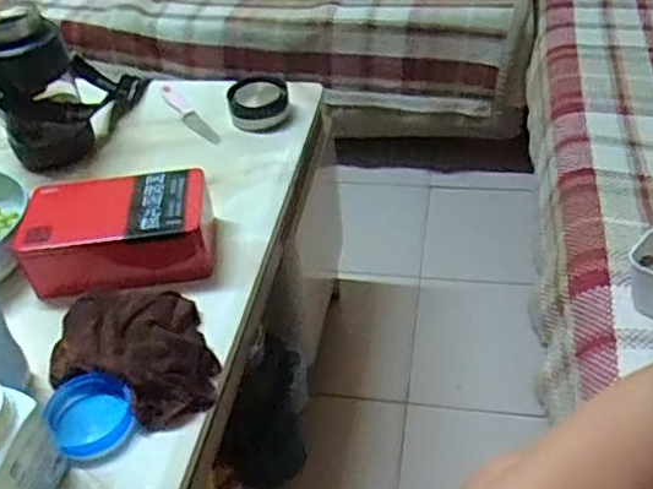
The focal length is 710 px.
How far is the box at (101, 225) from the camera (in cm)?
80.5
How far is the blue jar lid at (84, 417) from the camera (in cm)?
65.5
